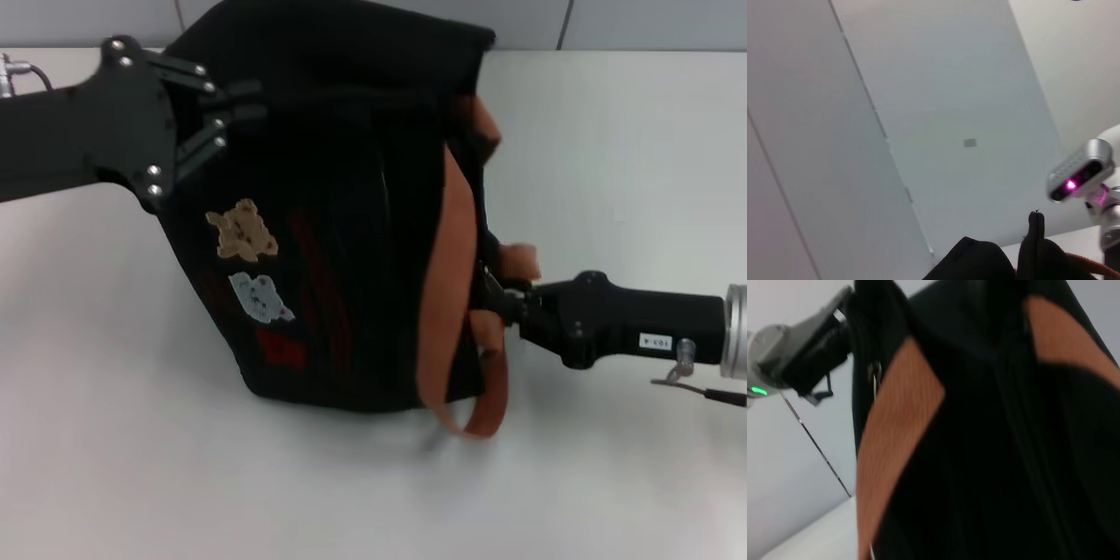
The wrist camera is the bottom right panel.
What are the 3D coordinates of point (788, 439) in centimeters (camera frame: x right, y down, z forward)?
(-24.9, 3.3, 78.9)

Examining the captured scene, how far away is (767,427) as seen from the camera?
2.539 feet

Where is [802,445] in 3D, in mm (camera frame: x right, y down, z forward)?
(-229, 45, 799)

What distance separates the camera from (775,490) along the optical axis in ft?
2.602

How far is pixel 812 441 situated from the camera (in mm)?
805

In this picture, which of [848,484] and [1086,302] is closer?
[1086,302]

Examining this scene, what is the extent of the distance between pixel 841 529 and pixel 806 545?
0.218 feet

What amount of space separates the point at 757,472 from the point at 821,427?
0.423 ft

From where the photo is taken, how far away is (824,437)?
812 mm

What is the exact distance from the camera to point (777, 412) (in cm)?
77.7

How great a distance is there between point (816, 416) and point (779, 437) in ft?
0.230

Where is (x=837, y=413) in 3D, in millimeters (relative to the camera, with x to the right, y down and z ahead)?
(-172, -11, 817)

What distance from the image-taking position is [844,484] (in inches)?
33.03

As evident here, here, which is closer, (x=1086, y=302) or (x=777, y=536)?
(x=1086, y=302)

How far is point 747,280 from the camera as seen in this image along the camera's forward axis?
2.430 ft

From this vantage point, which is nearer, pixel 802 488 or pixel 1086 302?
pixel 1086 302

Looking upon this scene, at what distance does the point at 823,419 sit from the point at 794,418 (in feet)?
0.158

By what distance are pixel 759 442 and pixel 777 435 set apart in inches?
1.22

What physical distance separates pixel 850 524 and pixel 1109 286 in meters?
0.532

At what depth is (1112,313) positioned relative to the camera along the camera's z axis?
0.639m

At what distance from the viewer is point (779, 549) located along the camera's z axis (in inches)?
30.87
